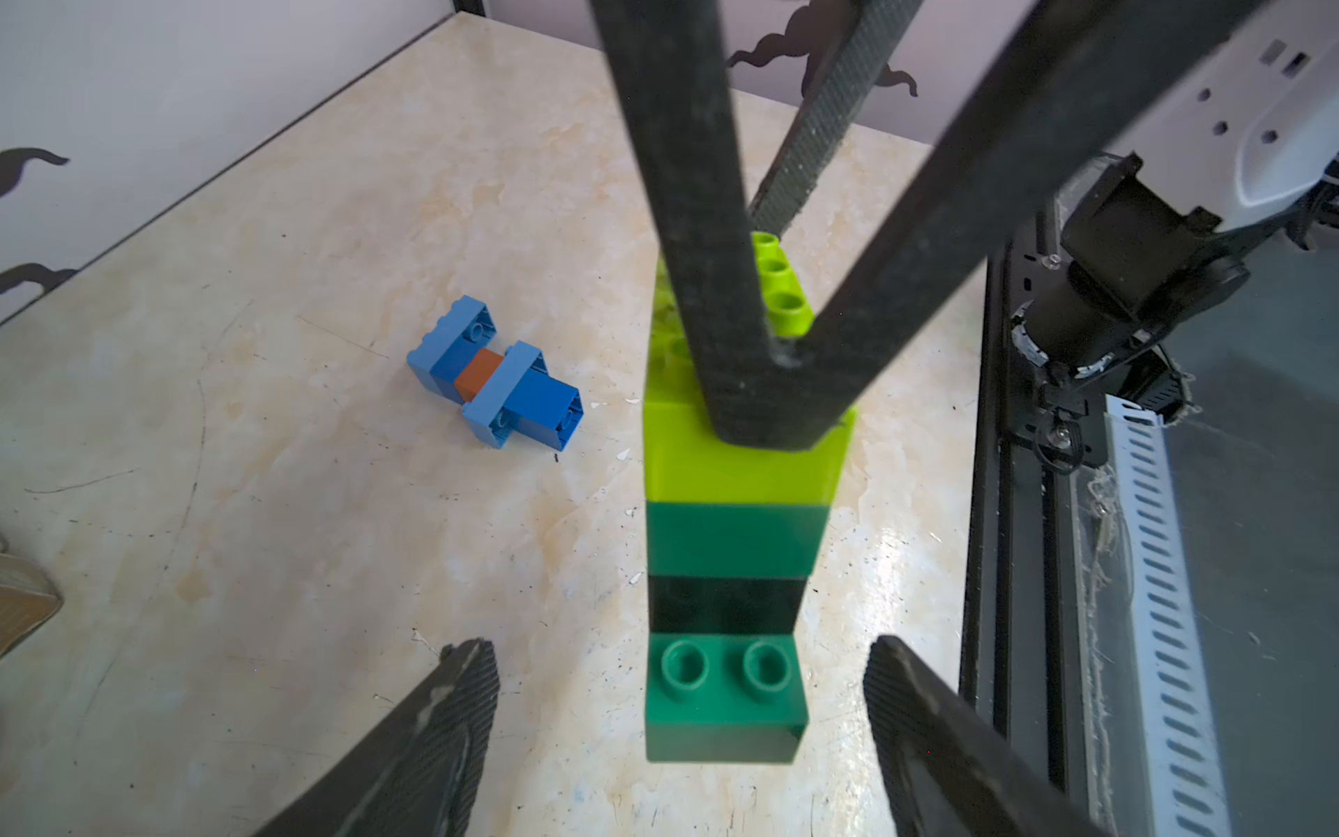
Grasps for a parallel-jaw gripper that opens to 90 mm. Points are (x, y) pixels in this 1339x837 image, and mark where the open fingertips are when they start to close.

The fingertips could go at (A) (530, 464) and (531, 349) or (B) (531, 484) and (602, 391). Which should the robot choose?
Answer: A

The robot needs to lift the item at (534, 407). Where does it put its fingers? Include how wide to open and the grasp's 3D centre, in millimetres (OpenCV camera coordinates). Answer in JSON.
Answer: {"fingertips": [[484, 455], [556, 366]], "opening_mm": 79, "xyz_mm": [-107, 4, 328]}

